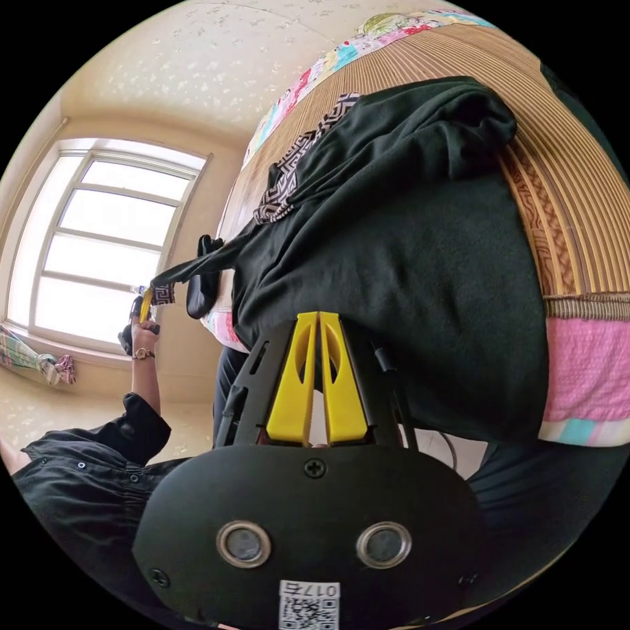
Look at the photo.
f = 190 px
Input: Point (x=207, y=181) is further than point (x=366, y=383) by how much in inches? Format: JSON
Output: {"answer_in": 57.6}
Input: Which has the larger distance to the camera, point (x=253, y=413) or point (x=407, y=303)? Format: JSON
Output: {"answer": "point (x=407, y=303)"}
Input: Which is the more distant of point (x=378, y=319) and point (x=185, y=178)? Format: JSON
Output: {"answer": "point (x=185, y=178)"}
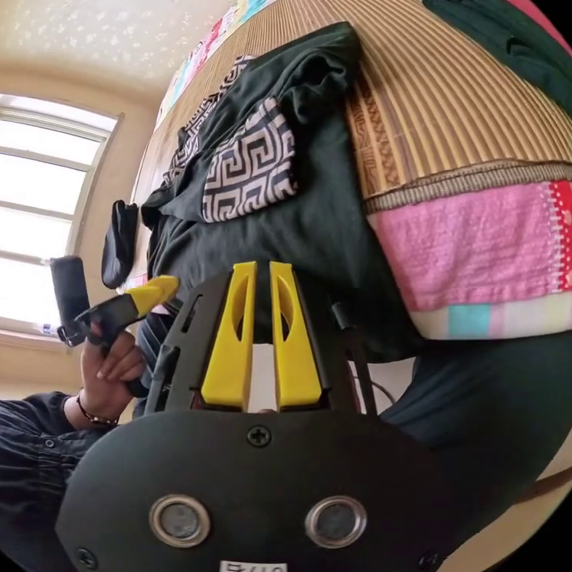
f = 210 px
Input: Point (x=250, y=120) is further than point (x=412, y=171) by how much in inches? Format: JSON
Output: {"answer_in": 3.3}
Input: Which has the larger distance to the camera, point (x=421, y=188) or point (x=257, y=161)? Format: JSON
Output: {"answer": "point (x=257, y=161)"}
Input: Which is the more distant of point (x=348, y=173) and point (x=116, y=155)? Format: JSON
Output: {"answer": "point (x=116, y=155)"}
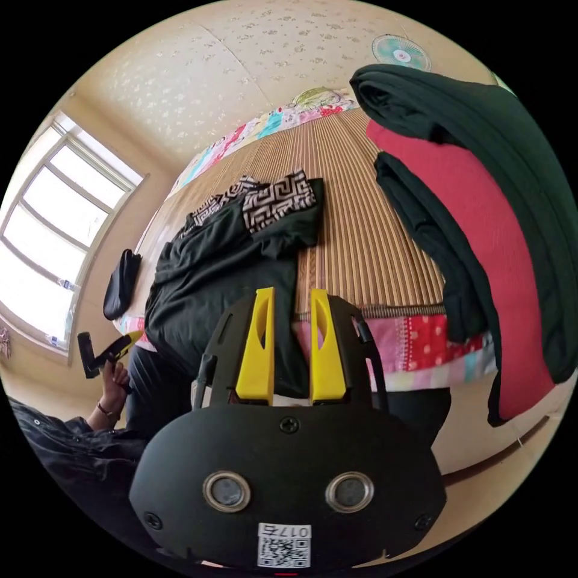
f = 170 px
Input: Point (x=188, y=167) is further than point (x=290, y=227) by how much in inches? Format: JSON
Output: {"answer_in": 41.7}
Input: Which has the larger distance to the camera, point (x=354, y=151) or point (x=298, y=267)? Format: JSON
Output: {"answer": "point (x=354, y=151)"}
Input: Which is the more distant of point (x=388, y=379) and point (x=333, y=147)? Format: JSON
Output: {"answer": "point (x=333, y=147)"}
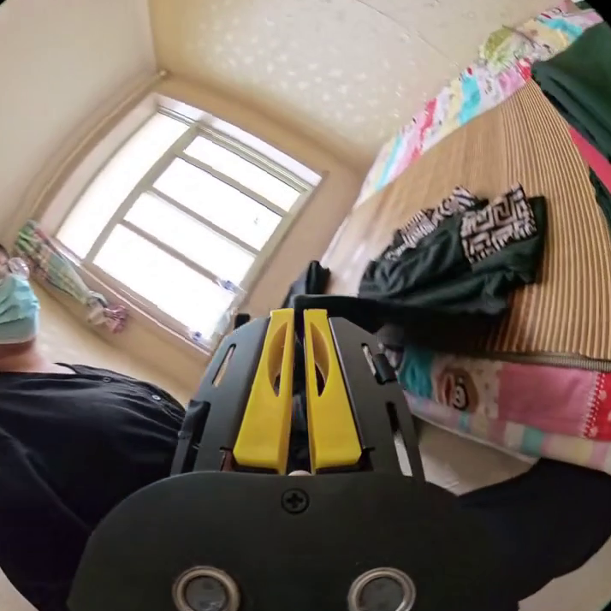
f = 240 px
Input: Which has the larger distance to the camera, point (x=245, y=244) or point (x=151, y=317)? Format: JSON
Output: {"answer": "point (x=245, y=244)"}
